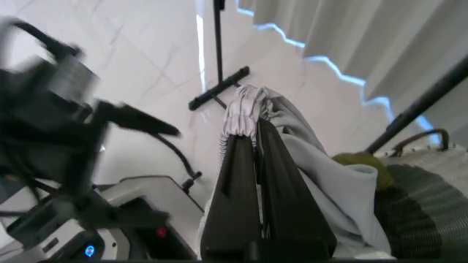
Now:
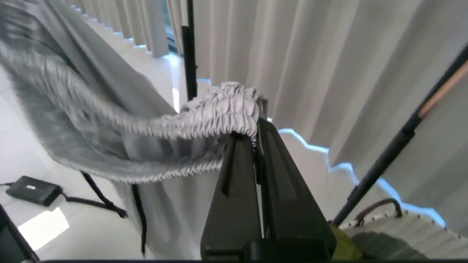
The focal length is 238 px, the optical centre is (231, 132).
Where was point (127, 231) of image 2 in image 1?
[155, 152]
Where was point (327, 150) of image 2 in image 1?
[364, 83]
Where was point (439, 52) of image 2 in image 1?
out of view
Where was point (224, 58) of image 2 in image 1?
out of view
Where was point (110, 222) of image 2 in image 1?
[139, 143]
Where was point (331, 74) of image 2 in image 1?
out of view
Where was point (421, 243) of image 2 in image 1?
[459, 179]
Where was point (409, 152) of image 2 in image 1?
[465, 85]
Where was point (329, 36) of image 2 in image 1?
out of view
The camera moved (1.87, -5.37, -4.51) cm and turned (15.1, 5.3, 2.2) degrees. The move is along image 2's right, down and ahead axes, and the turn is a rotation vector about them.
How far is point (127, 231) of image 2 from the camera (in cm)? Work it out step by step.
In image 1: (155, 152)
Lens distortion: small
Corrected for the turn = (155, 152) rotated by (-15.1, -5.3, -2.2) degrees = (126, 224)
Disparity in y = 224 - 231 = -7 px, too small to triangulate
Estimated depth ≈ 102.1 cm
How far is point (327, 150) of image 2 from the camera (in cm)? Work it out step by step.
In image 1: (364, 83)
Lens distortion: small
Corrected for the turn = (364, 83) rotated by (-15.1, -5.3, -2.2) degrees = (333, 143)
Disparity in y = 143 - 150 = -7 px, too small to triangulate
Estimated depth ≈ 140.2 cm
